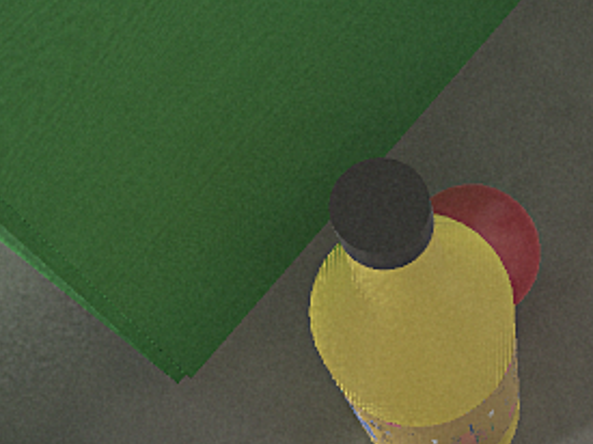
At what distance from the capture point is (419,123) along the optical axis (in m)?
0.766

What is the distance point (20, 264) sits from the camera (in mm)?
774

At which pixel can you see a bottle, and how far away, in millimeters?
[417,324], 494 millimeters

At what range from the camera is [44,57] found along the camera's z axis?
0.462 m

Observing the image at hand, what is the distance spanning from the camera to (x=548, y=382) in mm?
711

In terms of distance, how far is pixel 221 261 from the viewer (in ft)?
2.216
